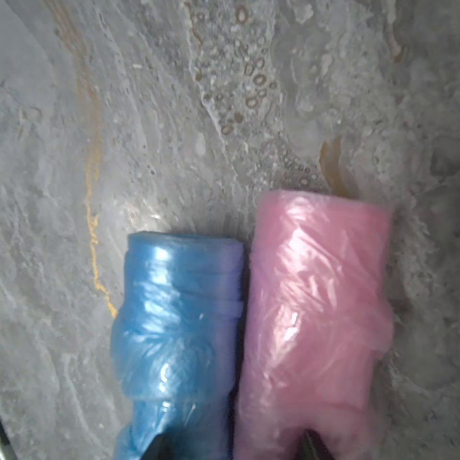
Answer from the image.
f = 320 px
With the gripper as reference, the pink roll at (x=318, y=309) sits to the right.
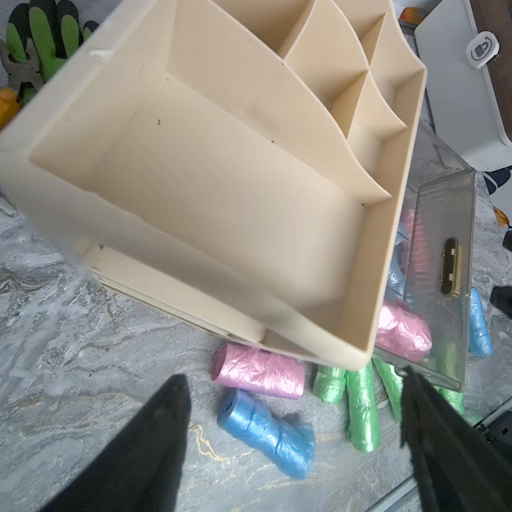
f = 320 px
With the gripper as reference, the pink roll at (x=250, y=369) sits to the left.
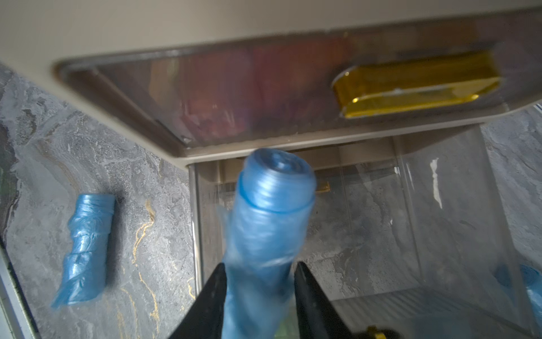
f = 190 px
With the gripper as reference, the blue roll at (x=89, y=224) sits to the left.
